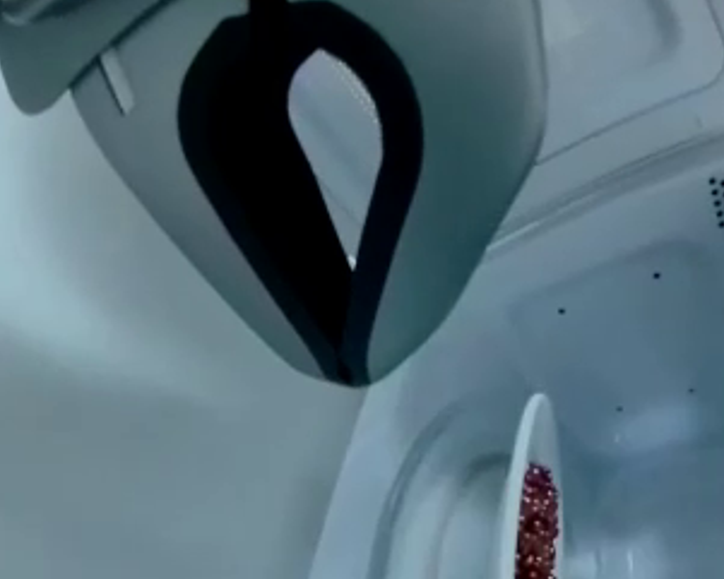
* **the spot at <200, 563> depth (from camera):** 11 centimetres
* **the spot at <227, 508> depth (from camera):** 13 centimetres
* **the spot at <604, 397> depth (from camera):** 21 centimetres
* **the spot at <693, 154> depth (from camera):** 11 centimetres
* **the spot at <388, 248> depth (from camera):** 8 centimetres
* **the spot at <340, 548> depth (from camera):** 12 centimetres
